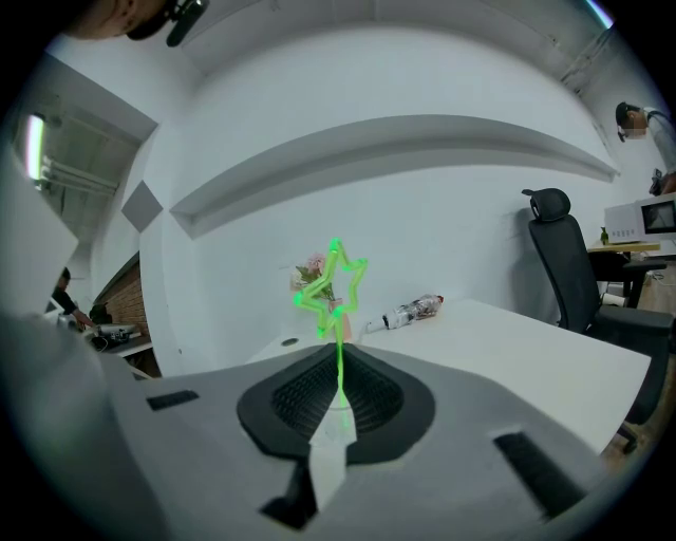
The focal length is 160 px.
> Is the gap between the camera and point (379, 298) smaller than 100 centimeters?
Yes.
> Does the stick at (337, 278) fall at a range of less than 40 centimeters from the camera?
No.
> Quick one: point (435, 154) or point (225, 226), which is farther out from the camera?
Point (225, 226).
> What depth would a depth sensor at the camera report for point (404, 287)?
58.9 centimeters.
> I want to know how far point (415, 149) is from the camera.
58.9 centimeters.
